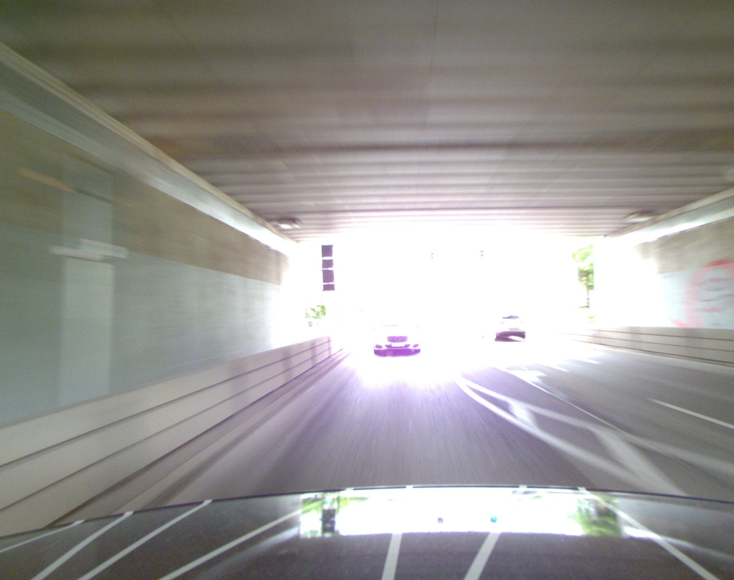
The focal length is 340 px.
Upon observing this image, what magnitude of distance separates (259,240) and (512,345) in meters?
11.9

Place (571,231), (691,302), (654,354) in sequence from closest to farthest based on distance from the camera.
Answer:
(654,354) → (691,302) → (571,231)

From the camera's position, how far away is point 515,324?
14.8 metres

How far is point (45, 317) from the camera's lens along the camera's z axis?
509 centimetres

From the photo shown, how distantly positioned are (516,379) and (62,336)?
8.30 m

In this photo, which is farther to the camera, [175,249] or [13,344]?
[175,249]

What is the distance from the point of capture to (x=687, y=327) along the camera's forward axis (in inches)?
396

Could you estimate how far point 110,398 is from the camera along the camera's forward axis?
5.88 meters

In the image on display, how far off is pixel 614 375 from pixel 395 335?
23.9 feet

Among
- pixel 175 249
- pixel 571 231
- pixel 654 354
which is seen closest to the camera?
pixel 175 249

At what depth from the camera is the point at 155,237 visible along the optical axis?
24.0ft

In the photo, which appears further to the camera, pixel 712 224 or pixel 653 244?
pixel 653 244

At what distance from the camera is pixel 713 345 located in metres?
6.86

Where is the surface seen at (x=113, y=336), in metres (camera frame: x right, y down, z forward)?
(-4.12, 0.80, 6.09)

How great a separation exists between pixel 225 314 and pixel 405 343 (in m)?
6.13

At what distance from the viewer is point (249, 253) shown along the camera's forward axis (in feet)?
37.3

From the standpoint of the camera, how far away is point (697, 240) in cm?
983

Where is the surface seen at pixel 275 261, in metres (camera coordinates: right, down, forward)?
(-3.39, -1.04, 13.56)

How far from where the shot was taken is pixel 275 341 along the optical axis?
12971 mm

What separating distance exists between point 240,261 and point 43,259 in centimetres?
560

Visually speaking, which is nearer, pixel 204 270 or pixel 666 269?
pixel 204 270

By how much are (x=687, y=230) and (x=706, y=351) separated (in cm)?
539

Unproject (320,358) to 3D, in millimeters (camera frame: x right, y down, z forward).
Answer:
(-1314, 2036, 9957)
